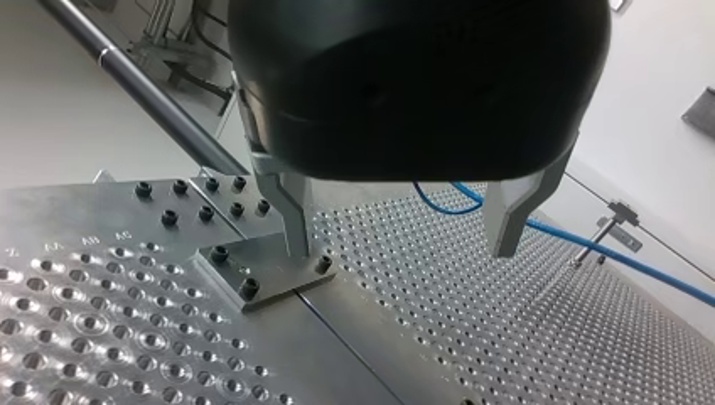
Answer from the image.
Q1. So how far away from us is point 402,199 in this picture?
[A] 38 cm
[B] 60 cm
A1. B

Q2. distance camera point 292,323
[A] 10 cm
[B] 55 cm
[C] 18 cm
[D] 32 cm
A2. D

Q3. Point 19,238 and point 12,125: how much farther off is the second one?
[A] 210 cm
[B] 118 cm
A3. B

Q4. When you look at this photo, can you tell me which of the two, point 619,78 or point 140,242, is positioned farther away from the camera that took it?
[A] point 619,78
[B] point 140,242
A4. A

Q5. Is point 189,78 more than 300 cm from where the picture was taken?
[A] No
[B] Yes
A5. A

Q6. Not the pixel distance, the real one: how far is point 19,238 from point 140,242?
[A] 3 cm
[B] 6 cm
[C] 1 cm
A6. B

